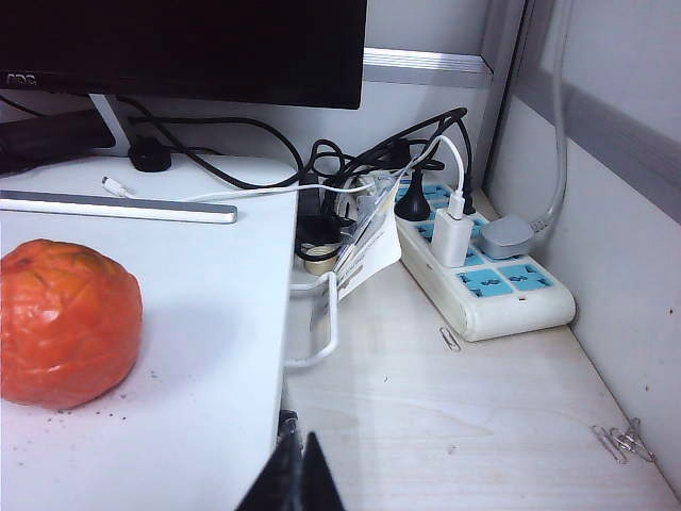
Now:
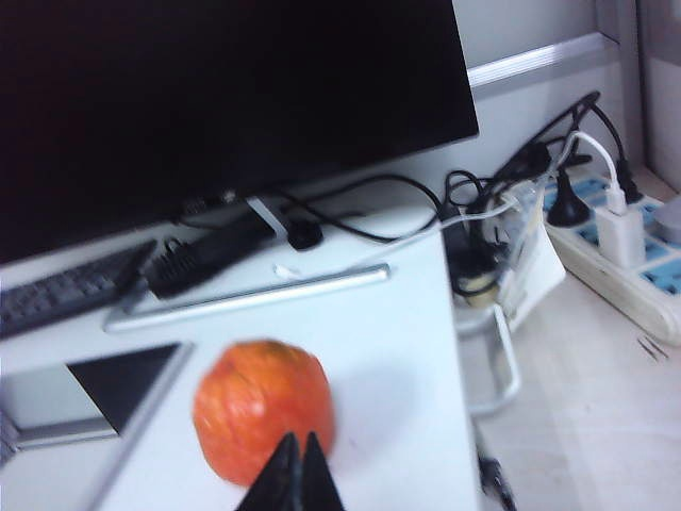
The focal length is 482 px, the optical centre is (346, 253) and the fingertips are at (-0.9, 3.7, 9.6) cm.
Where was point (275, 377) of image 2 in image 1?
[81, 287]
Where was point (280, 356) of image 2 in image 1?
[92, 265]
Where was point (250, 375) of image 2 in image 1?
[49, 277]
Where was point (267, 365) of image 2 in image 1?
[74, 272]
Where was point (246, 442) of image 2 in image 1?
[27, 350]
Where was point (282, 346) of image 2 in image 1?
[97, 256]
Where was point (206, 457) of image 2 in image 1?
out of view
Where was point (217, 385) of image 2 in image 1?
[3, 280]
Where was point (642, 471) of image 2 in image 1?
[417, 439]
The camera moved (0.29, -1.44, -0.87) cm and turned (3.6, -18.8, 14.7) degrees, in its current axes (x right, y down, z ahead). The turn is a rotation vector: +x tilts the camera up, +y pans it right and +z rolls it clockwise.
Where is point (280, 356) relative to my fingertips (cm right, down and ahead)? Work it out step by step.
Match in image 1: (92, 265)
Lens distortion: small
Without the rotation = (92, 265) rotated by (-3.6, 18.8, -14.7) degrees = (281, 332)
Disparity in y = 332 - 356 = -24 px
Pixels from centre = 332 - 253 = 79 px
Depth = (focal length * move down - pixels from centre * move ahead) / disparity = (482 * (-1.44) - 79 * (-0.87)) / (-24) = (-694.08 - (-68.73)) / (-24) = -625.35 / (-24) = 26.1 cm
Right of the camera = (x - centre x) * depth / focal length = (280 - 346) * 26.1 / 482 = -3.6 cm
Down from the camera = (y - centre y) * depth / focal length = (356 - 253) * 26.1 / 482 = 5.6 cm
From the fingertips = (right, down, depth) - fingertips = (-3.6, 5.6, 26.1) - (-0.9, 3.7, 9.6) = (-2.7, 1.9, 16.5) cm
Would closing now pinch that exact spot? no
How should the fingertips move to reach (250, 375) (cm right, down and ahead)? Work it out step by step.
Match in image 1: (49, 277)
Lens distortion: small
Without the rotation = (49, 277) rotated by (-3.6, 18.8, -14.7) degrees = (250, 350)
Disparity in y = 350 - 375 = -25 px
Pixels from centre = 350 - 253 = 97 px
Depth = (focal length * move down - pixels from centre * move ahead) / disparity = (482 * (-1.44) - 97 * (-0.87)) / (-25) = (-694.08 - (-84.39)) / (-25) = -609.69 / (-25) = 24.4 cm
Right of the camera = (x - centre x) * depth / focal length = (250 - 346) * 24.4 / 482 = -4.9 cm
Down from the camera = (y - centre y) * depth / focal length = (375 - 253) * 24.4 / 482 = 6.2 cm
From the fingertips = (right, down, depth) - fingertips = (-4.9, 6.2, 24.4) - (-0.9, 3.7, 9.6) = (-4.0, 2.5, 14.8) cm
Would closing now pinch that exact spot? no
